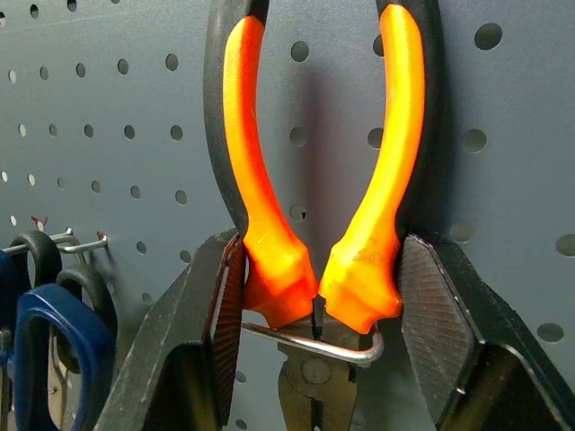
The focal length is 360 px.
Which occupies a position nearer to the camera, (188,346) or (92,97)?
(188,346)

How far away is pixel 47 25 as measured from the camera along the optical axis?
0.517ft

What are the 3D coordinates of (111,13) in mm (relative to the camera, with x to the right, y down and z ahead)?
(-67, -79, 138)

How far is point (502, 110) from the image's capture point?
9.1cm

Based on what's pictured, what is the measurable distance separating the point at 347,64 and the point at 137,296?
138 mm

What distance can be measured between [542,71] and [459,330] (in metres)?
0.069

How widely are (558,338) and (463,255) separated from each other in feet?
0.184

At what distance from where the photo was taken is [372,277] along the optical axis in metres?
0.084

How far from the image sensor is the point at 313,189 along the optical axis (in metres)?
0.120

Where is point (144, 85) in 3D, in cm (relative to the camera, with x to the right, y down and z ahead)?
(-5.4, -5.0, 13.7)

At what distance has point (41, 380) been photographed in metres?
0.164

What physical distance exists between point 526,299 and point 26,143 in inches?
9.00

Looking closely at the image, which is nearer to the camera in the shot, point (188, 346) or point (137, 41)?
point (188, 346)

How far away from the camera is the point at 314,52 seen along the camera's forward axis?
0.359 ft

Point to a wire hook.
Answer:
[296,341]

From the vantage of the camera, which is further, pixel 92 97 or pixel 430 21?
pixel 92 97

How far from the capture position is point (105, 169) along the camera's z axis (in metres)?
0.158

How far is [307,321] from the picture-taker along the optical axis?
93mm

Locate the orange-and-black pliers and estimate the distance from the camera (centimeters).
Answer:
(253, 186), 8.3 centimeters
